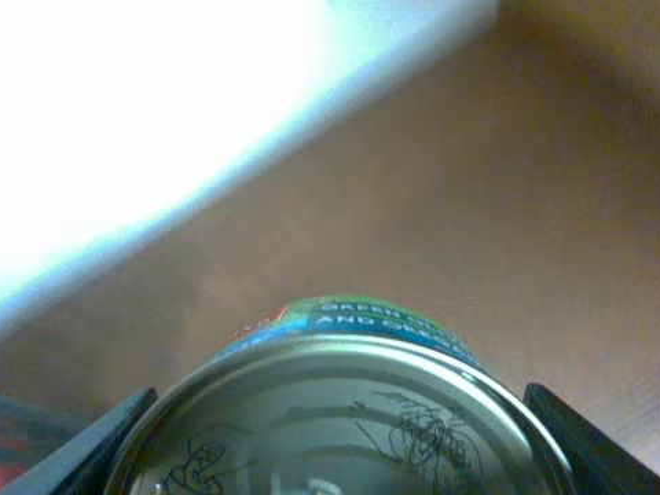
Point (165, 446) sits 6.9 cm from the camera.
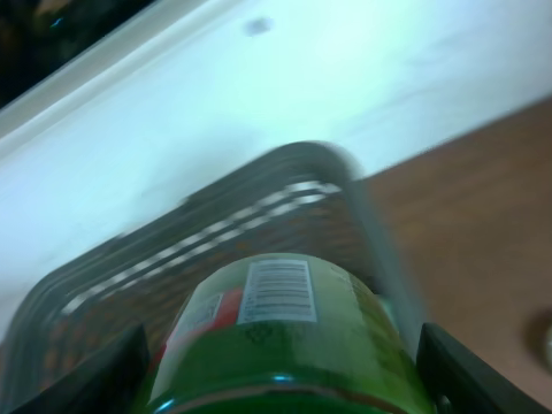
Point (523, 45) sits 49.2 cm from the camera.
